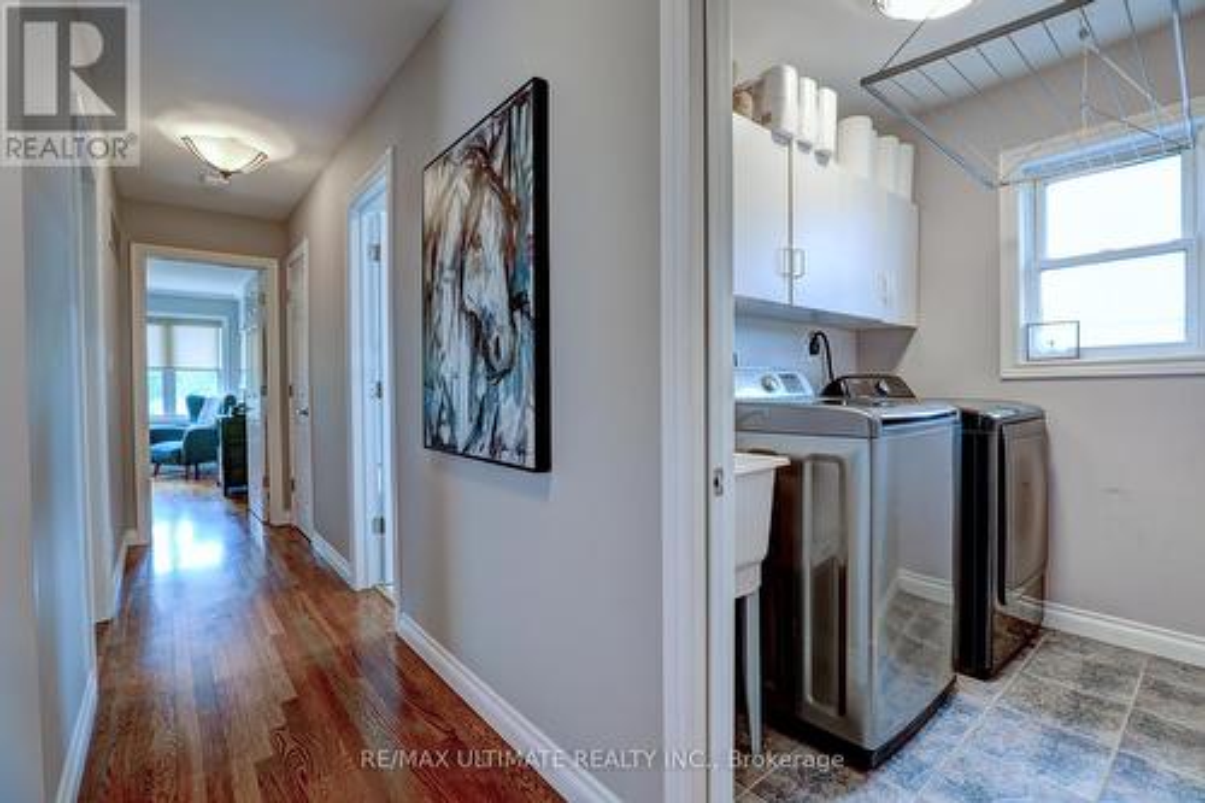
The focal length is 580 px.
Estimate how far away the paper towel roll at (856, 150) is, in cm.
257.0
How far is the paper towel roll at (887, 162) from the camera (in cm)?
274.8
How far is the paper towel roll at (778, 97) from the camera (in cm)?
210.4
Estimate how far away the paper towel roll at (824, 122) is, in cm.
227.5
